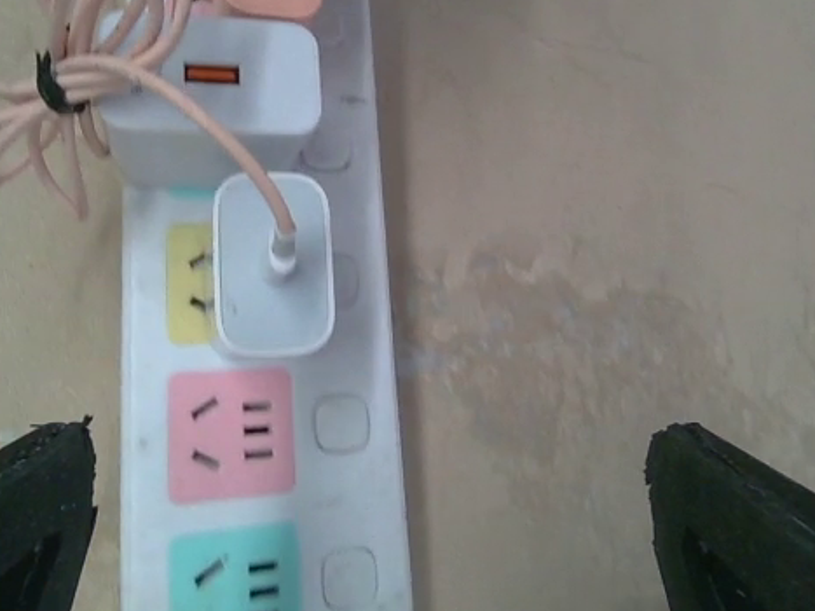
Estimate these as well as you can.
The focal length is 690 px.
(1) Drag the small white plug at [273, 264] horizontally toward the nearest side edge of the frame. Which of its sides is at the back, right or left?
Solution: right
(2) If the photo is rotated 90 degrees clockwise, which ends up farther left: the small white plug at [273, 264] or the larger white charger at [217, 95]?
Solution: the small white plug
